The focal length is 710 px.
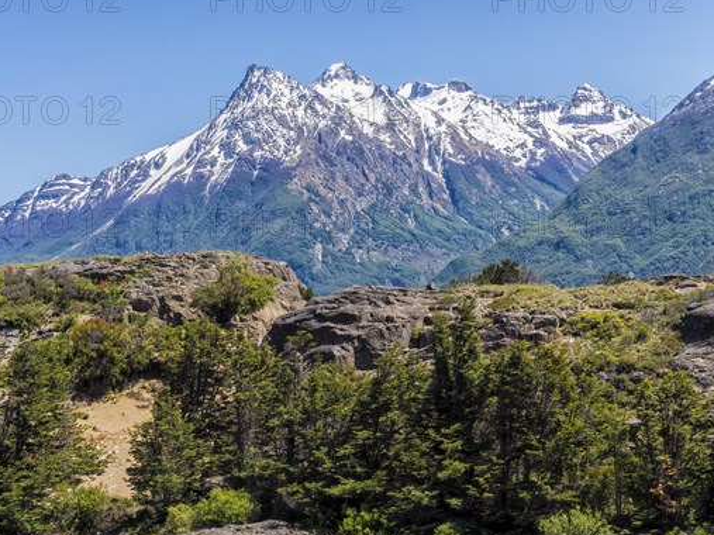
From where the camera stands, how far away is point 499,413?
129 feet

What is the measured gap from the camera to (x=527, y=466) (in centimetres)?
3736

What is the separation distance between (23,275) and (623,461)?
217 feet

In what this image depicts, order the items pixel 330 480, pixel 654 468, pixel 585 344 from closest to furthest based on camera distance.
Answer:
pixel 654 468 → pixel 330 480 → pixel 585 344

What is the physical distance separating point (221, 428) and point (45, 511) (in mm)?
12697

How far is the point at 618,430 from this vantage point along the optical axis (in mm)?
36431

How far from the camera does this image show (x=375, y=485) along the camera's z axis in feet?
127

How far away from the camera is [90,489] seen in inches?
1689

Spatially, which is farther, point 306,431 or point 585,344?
point 585,344

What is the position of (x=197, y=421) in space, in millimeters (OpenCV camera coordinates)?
(-10965, 10626, 48697)

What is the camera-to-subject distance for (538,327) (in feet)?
187

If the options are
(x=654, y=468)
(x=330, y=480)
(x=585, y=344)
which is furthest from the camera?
(x=585, y=344)

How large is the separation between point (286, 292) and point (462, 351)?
39553 mm

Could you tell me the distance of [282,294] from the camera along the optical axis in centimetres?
7849

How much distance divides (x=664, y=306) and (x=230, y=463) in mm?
37427

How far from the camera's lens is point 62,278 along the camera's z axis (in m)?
77.0

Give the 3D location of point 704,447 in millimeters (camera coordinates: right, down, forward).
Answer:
(16846, 8699, 34573)

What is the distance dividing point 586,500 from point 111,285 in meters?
54.8

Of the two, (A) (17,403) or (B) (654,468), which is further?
(A) (17,403)

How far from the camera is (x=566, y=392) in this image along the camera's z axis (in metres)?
38.3

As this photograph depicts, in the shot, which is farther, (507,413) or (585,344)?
(585,344)

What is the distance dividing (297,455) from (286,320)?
21817 mm

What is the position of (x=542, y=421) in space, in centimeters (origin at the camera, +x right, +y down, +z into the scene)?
(994, 825, 3804)
